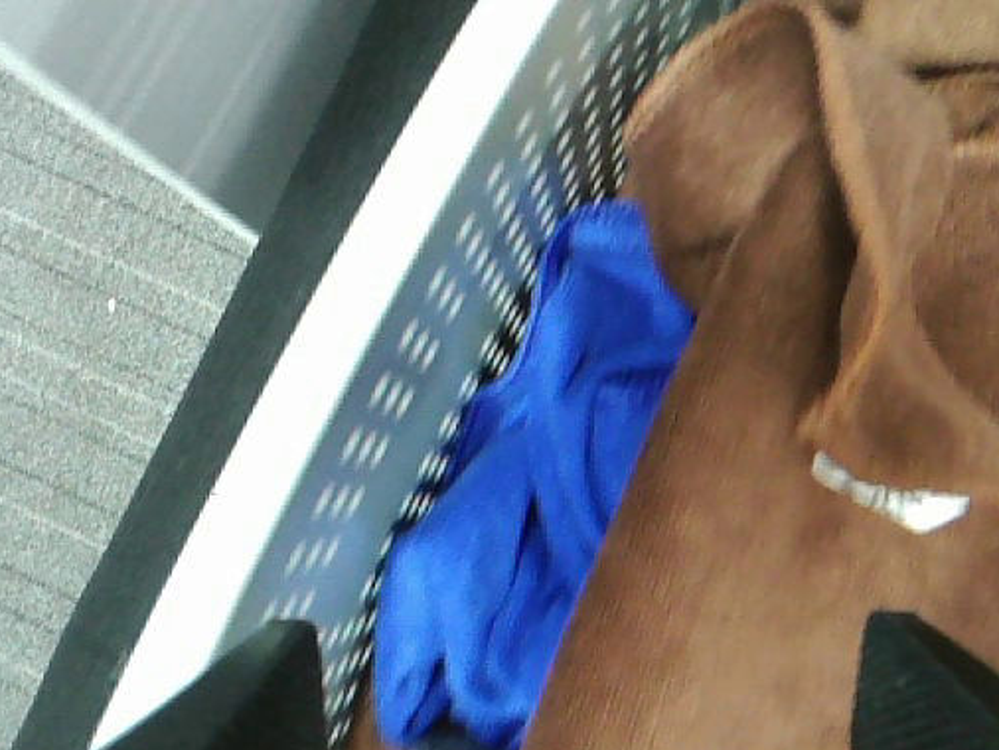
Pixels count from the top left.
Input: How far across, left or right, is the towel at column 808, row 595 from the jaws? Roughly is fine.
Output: 5 cm right.
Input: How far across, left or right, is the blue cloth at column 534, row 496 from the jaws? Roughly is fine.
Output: 1 cm left.
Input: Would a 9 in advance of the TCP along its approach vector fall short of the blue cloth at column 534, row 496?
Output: Nope.
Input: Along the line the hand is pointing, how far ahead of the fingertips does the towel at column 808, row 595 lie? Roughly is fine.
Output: 8 cm.
